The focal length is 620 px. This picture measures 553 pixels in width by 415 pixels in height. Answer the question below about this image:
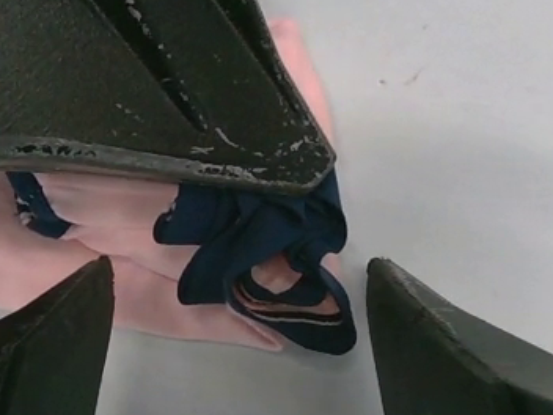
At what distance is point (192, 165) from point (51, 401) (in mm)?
49

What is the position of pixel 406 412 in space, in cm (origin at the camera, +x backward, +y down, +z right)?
(-11.7, 3.9, 2.4)

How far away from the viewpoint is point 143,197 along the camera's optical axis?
0.161m

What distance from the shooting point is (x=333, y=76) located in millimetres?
170

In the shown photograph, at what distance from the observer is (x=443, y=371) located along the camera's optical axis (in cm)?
9.5

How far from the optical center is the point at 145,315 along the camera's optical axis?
0.171 m

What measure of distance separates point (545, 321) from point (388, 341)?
0.145 ft

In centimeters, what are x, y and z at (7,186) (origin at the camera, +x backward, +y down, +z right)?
(-18.3, -0.6, -8.2)

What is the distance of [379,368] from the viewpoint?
13.9 centimetres

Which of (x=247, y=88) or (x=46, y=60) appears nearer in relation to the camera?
(x=46, y=60)

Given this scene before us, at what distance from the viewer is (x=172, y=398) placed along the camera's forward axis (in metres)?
0.171

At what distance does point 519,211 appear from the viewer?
6.00 inches

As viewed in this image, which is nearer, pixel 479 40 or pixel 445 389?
pixel 445 389

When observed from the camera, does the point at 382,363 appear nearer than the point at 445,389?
No

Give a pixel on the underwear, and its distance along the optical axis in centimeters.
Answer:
[132,244], 16.7 centimeters

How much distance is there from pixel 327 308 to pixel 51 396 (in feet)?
0.236

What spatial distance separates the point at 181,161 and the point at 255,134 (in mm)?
18

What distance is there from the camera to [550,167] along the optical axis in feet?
0.498
